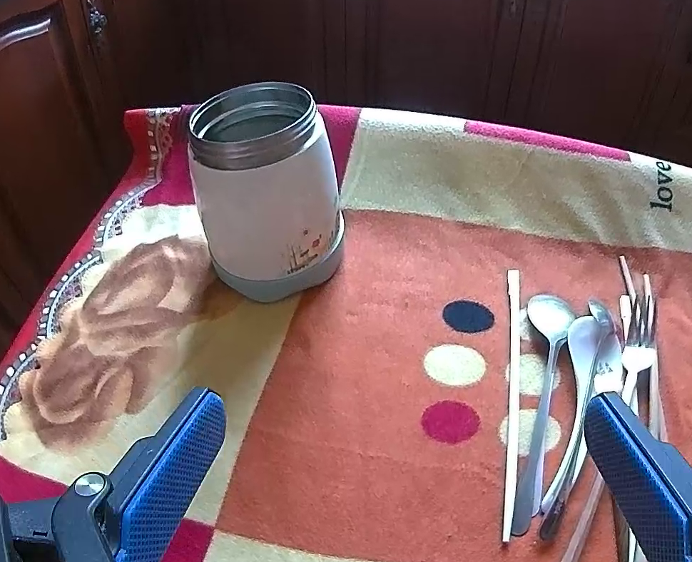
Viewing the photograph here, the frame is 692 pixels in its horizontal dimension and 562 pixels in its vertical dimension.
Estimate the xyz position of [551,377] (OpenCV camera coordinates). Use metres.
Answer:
(0.133, 0.064, 0.262)

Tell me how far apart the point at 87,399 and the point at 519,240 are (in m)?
0.36

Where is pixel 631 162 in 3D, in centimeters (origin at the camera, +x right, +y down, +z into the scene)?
(25.8, -11.0, 33.1)

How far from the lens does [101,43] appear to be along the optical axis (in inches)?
27.73

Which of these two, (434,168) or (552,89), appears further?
(552,89)

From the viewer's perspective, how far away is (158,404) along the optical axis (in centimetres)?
26.8

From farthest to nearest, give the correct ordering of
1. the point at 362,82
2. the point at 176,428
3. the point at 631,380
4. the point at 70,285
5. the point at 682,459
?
1. the point at 362,82
2. the point at 70,285
3. the point at 631,380
4. the point at 176,428
5. the point at 682,459

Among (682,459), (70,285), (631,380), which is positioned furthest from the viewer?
(70,285)

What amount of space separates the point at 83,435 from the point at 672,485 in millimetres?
321

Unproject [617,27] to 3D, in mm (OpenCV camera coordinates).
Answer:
(573, -563, 708)

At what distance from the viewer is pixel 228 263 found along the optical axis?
30.1 cm

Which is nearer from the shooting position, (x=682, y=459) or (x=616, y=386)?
(x=682, y=459)

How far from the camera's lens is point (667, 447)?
0.07 m

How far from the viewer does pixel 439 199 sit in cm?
35.8

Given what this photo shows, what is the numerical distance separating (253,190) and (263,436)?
0.479 feet

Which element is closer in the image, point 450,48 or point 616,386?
point 616,386

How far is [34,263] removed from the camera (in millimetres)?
696

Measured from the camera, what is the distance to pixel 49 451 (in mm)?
245

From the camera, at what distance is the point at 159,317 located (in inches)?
12.40

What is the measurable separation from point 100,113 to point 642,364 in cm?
99.1

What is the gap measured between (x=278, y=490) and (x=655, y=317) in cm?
30.0

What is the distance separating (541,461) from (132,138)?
0.50 m

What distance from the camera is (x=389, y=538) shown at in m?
0.21
